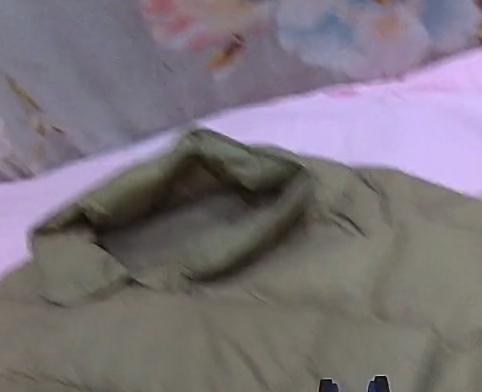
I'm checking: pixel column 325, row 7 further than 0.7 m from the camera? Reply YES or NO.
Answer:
NO
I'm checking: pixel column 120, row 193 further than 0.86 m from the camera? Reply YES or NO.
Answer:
NO
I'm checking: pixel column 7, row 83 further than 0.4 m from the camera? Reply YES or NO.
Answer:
YES
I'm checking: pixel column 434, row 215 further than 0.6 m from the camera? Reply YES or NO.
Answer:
NO
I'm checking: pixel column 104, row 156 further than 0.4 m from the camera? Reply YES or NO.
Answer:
YES
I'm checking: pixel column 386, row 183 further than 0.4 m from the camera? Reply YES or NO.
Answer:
NO
